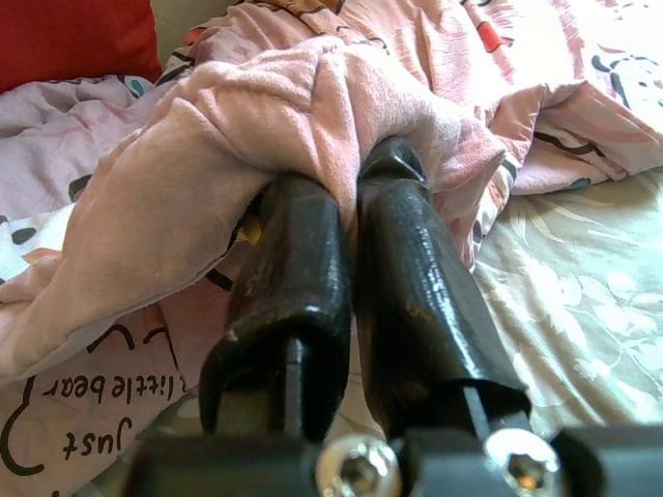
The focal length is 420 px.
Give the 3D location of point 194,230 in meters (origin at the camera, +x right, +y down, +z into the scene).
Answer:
(-0.032, -0.003, 0.098)

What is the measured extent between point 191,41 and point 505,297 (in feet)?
2.212

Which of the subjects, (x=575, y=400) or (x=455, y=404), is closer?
(x=455, y=404)

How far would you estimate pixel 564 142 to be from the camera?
46.0cm

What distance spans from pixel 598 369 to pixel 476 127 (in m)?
0.321

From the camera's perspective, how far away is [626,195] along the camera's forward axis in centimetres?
47.6

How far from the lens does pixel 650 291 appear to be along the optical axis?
15.82 inches

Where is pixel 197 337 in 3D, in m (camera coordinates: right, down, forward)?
(-0.099, 0.070, 0.309)

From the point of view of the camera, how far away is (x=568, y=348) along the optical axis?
359 mm

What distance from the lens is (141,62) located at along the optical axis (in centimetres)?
62.9

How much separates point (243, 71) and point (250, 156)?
0.018 metres

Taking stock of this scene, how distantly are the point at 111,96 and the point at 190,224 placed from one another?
0.561m

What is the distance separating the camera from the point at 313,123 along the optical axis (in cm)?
8.0

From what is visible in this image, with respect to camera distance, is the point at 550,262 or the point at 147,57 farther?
the point at 147,57

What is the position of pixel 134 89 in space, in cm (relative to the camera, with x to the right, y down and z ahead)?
(-28.4, -22.6, 60.0)

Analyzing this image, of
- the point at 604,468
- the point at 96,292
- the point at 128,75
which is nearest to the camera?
the point at 604,468

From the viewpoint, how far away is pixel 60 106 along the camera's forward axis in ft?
1.642

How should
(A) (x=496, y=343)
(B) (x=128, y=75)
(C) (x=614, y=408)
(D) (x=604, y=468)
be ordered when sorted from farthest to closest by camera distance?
(B) (x=128, y=75) → (C) (x=614, y=408) → (A) (x=496, y=343) → (D) (x=604, y=468)

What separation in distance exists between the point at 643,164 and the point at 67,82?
27.29 inches

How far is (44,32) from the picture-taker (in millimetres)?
449

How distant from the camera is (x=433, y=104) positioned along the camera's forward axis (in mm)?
98

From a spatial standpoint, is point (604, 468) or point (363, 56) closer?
point (604, 468)

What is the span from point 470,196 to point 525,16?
701 mm
